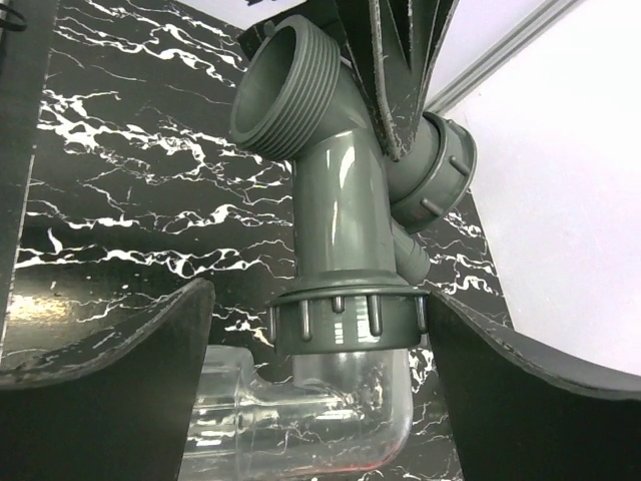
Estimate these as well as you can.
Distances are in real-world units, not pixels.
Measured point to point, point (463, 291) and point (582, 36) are 46.2 cm apart.
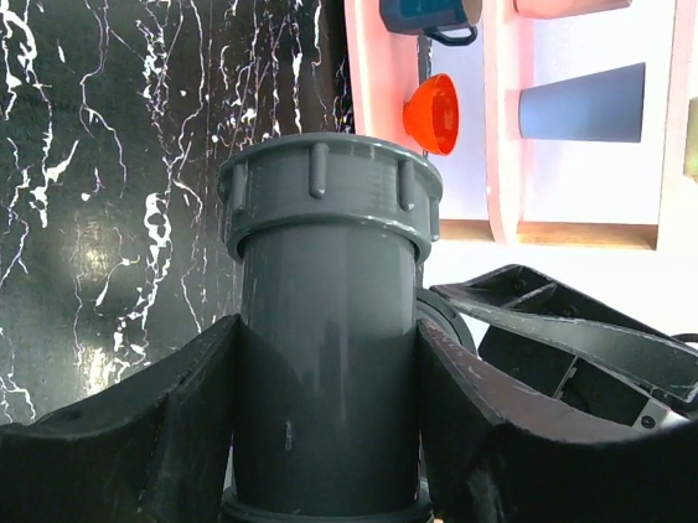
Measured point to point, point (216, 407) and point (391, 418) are 4.1 cm apart.
